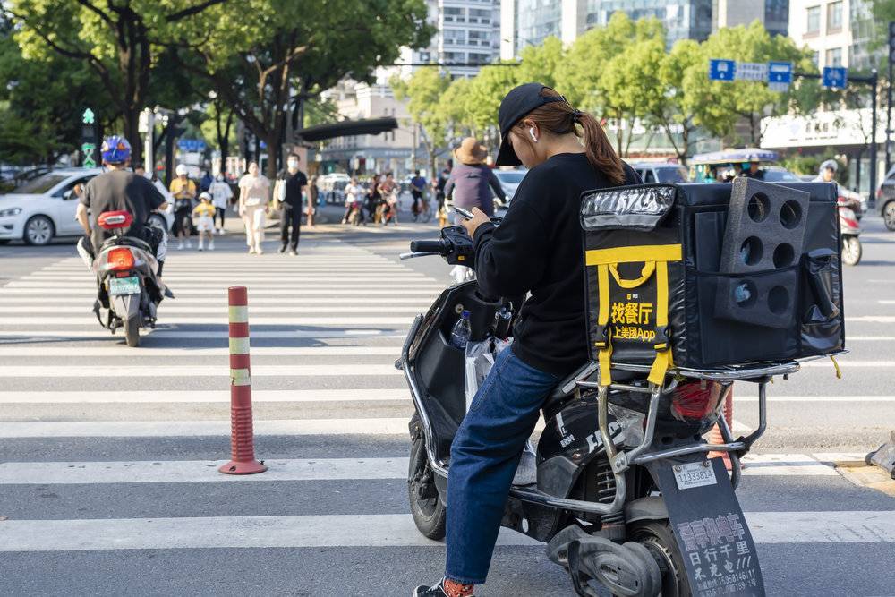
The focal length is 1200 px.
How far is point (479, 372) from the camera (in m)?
4.37
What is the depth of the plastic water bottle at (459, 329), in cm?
447.7
